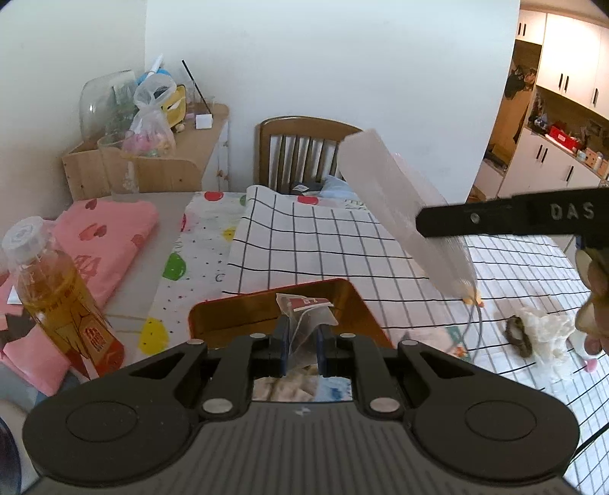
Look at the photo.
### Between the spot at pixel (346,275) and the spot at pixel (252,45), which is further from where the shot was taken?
the spot at pixel (252,45)

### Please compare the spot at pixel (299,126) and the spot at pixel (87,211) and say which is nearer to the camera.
the spot at pixel (87,211)

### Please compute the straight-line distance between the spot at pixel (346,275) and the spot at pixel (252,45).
95.4 cm

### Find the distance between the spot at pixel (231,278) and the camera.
38.3 cm

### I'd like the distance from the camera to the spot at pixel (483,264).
49.5 cm

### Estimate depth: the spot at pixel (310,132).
103.8 cm

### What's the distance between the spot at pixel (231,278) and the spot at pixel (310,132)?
83.7 cm

